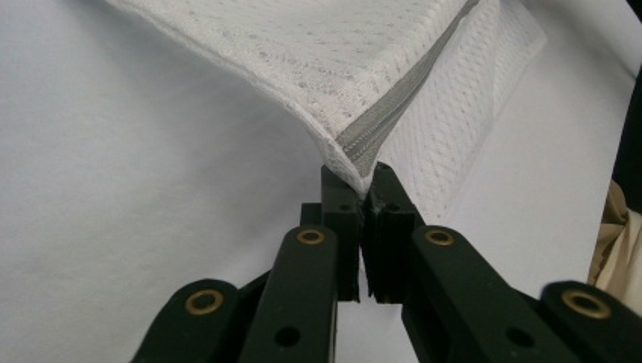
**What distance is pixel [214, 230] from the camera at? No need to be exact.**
I'd estimate 11 cm.

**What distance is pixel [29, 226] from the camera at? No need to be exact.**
I'd estimate 9 cm.

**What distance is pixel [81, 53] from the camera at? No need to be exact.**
I'd estimate 11 cm.

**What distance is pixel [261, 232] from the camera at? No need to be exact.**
I'd estimate 12 cm.

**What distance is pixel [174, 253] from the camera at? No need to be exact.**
I'd estimate 10 cm.

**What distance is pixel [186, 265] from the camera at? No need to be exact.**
I'd estimate 10 cm.

